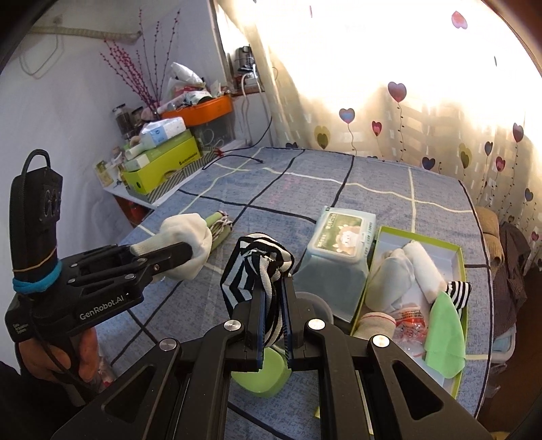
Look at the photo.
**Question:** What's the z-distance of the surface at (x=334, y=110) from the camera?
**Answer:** approx. 50.7 centimeters

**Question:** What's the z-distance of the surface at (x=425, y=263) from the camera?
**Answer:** approx. 23.3 centimeters

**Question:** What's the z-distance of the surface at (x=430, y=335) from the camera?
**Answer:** approx. 15.9 centimeters

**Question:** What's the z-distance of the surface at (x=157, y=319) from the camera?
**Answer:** approx. 27.4 centimeters

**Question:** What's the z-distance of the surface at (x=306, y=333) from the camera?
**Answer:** approx. 7.6 centimeters

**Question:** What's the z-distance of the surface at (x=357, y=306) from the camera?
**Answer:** approx. 21.7 centimeters

